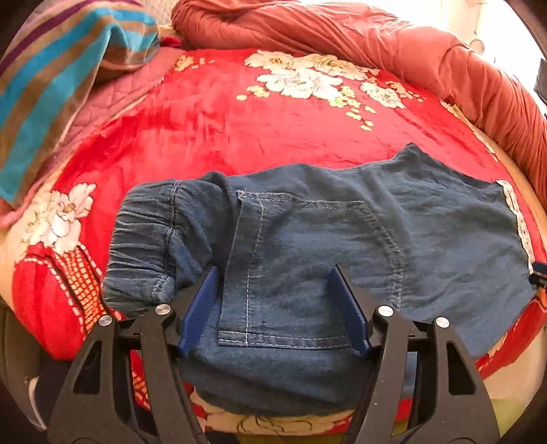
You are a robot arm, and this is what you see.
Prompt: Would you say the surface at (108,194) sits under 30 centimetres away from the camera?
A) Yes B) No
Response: A) Yes

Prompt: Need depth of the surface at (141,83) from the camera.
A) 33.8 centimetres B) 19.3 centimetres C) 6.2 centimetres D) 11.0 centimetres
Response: A) 33.8 centimetres

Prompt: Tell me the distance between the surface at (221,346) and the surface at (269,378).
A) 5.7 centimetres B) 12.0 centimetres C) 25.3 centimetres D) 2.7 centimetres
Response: D) 2.7 centimetres

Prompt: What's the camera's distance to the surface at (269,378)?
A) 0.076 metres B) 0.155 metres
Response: A) 0.076 metres

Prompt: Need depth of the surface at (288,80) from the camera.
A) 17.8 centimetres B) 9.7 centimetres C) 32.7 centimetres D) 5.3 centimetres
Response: C) 32.7 centimetres

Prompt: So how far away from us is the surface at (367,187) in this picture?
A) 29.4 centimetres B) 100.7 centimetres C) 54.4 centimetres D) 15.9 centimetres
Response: D) 15.9 centimetres

